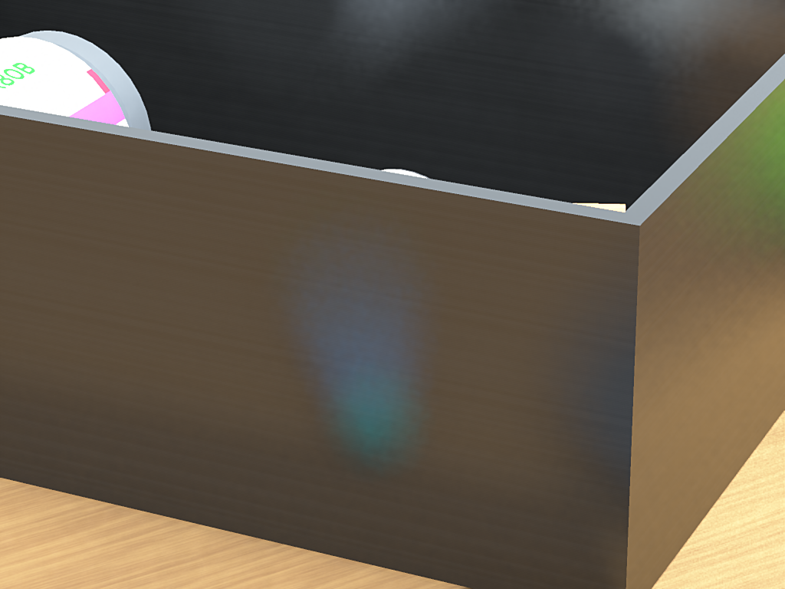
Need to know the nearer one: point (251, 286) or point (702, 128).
Point (251, 286)
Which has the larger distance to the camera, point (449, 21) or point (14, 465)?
Point (449, 21)
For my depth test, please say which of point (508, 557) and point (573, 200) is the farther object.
Point (573, 200)
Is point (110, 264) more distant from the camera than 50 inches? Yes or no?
No
